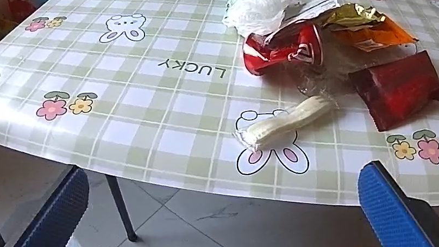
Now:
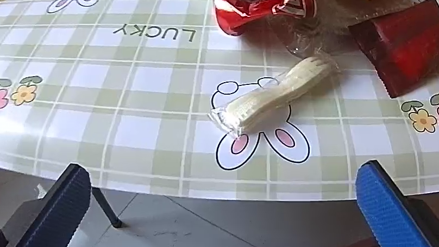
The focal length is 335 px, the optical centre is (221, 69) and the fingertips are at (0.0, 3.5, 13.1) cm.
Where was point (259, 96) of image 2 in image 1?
[272, 122]
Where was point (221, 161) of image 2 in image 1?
[240, 168]
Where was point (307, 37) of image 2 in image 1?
[314, 80]
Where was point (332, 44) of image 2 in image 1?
[334, 87]
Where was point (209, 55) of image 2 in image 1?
[236, 89]
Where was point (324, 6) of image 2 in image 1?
[330, 56]
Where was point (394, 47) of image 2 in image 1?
[385, 91]
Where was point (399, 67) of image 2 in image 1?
[388, 107]
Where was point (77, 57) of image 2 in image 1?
[127, 82]
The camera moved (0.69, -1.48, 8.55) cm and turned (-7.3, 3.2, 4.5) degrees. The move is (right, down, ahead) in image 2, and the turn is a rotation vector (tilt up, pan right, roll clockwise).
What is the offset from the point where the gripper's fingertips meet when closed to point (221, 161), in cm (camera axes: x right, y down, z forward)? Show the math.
In image 1: (240, 168)
Lens distortion: small
With the camera's turn undone = (240, 168) rotated by (7.3, -3.2, -4.5) degrees = (227, 122)
Parallax in y = 122 - 161 = -39 px
Pixels from centre = 122 - 69 = 53 px
Depth = (focal length × move down - pixels from centre × move ahead) / parallax = (335 × (-1.48) - 53 × 8.55) / (-39) = (-495.8 - 453.15) / (-39) = -948.95 / (-39) = 24.3 cm
Right of the camera ≈ 0.0 cm
Down from the camera ≈ 6.9 cm
From the fingertips = (right, down, depth) - fingertips = (0.0, 6.9, 24.3) - (0.0, 3.5, 13.1) = (0.0, 3.4, 11.2) cm
Between the fingers? no
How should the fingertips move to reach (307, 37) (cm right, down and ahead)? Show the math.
In image 1: (314, 80)
Lens distortion: too large to triangulate
Estimated depth ≈ 32.8 cm
Right of the camera ≈ 8.7 cm
Down from the camera ≈ -3.1 cm
From the fingertips = (right, down, depth) - fingertips = (8.7, -3.1, 32.8) - (0.0, 3.5, 13.1) = (8.7, -6.6, 19.7) cm
Between the fingers? no
